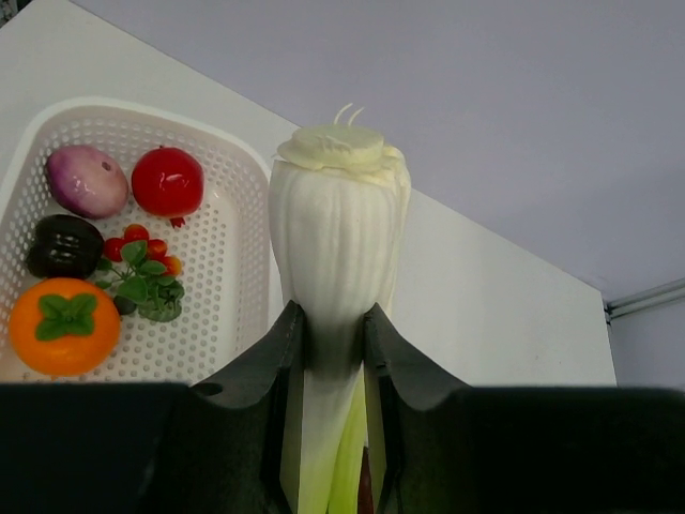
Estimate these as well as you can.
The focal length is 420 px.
Starting from the middle of the photo, should the arm slide right or left to touch the purple onion? Answer in JSON.
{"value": "left"}
To find the purple onion in a copy of this photo flipped top-to-bottom, should you look on the right or left? Answer in JSON.
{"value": "left"}
If every pixel's x were replaced by width minus x, which side would the red tomato located at x=167, y=181 land on, right or left? Answer in JSON.
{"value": "right"}
